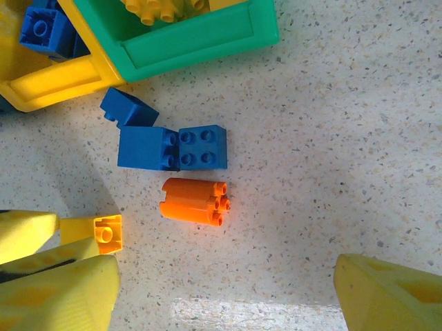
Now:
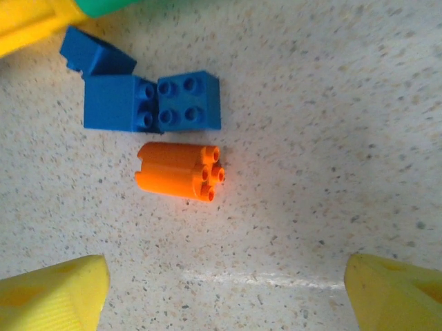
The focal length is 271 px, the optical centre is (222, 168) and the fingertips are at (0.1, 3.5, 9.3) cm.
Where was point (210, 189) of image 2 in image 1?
[220, 216]
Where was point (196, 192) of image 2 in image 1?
[209, 219]
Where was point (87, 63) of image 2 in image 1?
[123, 115]
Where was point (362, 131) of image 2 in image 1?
[335, 172]
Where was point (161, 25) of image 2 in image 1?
[180, 87]
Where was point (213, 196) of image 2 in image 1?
[222, 222]
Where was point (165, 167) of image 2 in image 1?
[185, 198]
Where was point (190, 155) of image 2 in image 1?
[205, 189]
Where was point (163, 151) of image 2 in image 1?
[183, 185]
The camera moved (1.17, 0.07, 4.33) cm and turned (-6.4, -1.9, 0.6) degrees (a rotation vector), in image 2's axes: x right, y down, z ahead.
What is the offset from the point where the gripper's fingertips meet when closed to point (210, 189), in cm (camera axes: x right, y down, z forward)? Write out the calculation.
Match in image 1: (220, 216)
Lens distortion: small
With the camera's turn undone = (220, 216) rotated by (6.4, 1.9, -0.6) degrees = (229, 185)
Disparity in x = 229 - 210 = 19 px
Pixels from centre = 229 - 222 = 7 px
Depth = (focal length * move right - pixels from centre * move ahead) / disparity = (271 * 1.17 - 7 * 4.33) / 19 = (317.07 - 30.31) / 19 = 286.76 / 19 = 15.1 cm
Right of the camera = (x - centre x) * depth / focal length = (210 - 222) * 15.1 / 271 = -0.7 cm
Down from the camera = (y - centre y) * depth / focal length = (189 - 168) * 15.1 / 271 = 1.2 cm
Offset = (right, down, depth) - fingertips = (-0.7, 1.2, 15.1) - (0.1, 3.5, 9.3) = (-0.8, -2.3, 5.8) cm
Between the fingers? no
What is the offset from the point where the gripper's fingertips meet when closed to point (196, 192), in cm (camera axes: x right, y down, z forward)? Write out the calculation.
Match in image 1: (209, 219)
Lens distortion: small
With the camera's turn undone = (209, 219) rotated by (6.4, 1.9, -0.6) degrees = (218, 188)
Disparity in x = 218 - 196 = 22 px
Pixels from centre = 218 - 222 = -4 px
Depth = (focal length * move right - pixels from centre * move ahead) / disparity = (271 * 1.17 - (-4) * 4.33) / 22 = (317.07 - (-17.32)) / 22 = 334.39 / 22 = 15.2 cm
Right of the camera = (x - centre x) * depth / focal length = (196 - 222) * 15.2 / 271 = -1.5 cm
Down from the camera = (y - centre y) * depth / focal length = (192 - 168) * 15.2 / 271 = 1.3 cm
Offset = (right, down, depth) - fingertips = (-1.5, 1.3, 15.2) - (0.1, 3.5, 9.3) = (-1.6, -2.2, 5.9) cm
Between the fingers? no
